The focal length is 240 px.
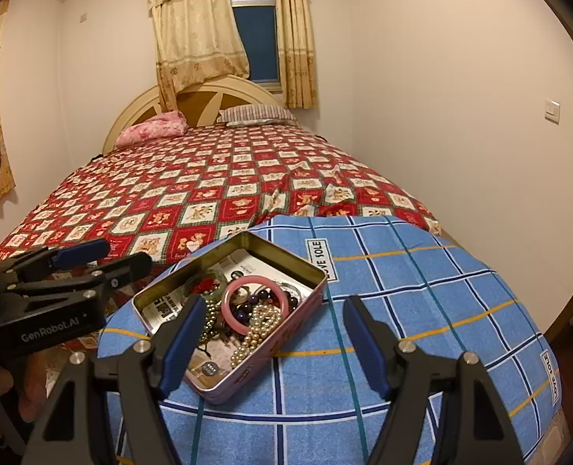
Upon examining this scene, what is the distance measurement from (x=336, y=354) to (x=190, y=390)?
0.164 meters

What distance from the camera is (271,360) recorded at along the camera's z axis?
23.7 centimetres

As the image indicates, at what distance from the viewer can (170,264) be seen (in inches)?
16.72

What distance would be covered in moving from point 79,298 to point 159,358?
0.057m

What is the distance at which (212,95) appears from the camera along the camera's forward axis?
1873 mm

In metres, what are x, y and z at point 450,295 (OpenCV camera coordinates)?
(0.246, 0.091, 0.289)

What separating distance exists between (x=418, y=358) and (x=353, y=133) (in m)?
2.587

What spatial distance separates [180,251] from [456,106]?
1.554 meters

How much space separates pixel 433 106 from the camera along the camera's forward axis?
3.908ft

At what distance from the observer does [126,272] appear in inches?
4.89

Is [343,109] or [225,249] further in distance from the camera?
[343,109]

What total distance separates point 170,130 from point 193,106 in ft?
1.537

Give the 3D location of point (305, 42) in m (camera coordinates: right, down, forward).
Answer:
(0.209, -1.782, 1.726)

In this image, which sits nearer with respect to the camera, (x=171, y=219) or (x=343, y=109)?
(x=171, y=219)

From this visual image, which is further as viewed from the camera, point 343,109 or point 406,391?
point 343,109

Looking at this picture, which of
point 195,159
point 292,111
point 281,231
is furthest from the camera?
point 292,111

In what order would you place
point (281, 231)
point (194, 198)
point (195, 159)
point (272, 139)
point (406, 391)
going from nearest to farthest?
1. point (406, 391)
2. point (281, 231)
3. point (194, 198)
4. point (195, 159)
5. point (272, 139)

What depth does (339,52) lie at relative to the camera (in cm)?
189.4

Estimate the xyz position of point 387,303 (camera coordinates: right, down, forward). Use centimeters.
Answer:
(13.8, 9.5, 29.6)

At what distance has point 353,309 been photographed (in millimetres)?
107

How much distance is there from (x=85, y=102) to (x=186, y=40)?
1.195 metres

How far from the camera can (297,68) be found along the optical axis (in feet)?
6.076

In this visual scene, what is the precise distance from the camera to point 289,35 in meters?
1.667
